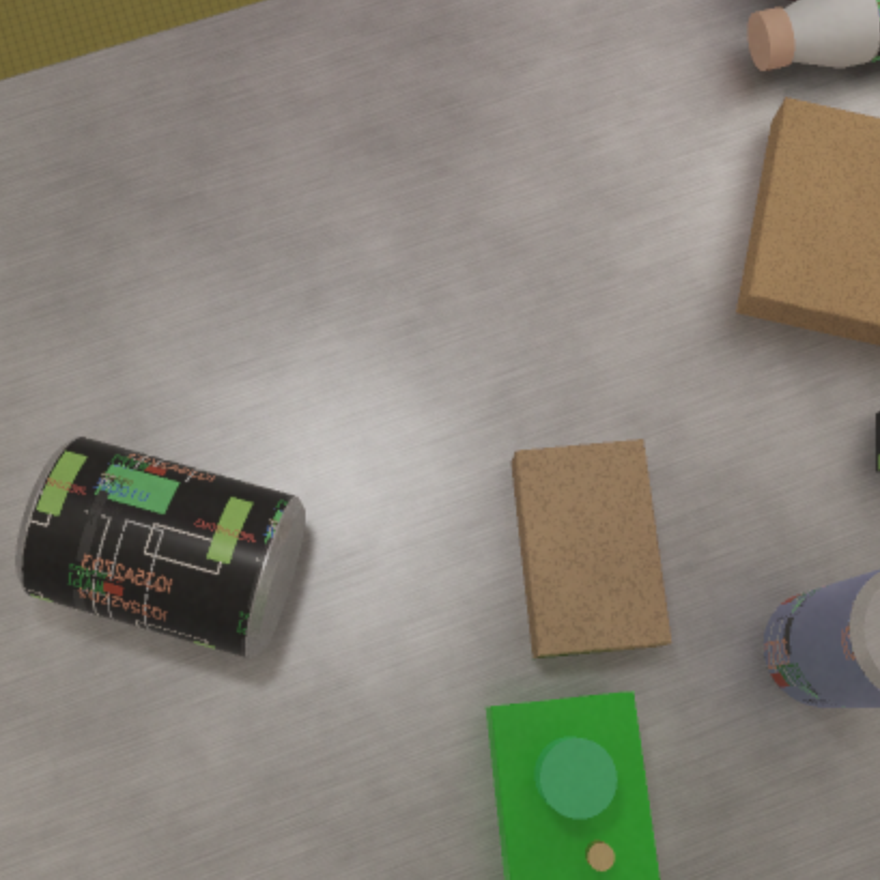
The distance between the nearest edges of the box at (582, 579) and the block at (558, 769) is 0.02 m.
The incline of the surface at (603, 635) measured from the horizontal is 1 degree.
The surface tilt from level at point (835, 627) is 90 degrees.
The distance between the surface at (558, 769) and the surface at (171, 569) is 0.18 m.
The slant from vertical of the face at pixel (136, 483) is 56 degrees.
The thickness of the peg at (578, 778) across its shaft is 0.03 m.
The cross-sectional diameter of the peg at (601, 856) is 0.01 m.
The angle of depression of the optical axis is 78 degrees.
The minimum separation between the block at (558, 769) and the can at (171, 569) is 0.10 m.
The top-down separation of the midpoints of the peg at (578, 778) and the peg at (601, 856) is 0.03 m.
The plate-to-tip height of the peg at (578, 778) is 0.03 m.
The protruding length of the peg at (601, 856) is 0.01 m.
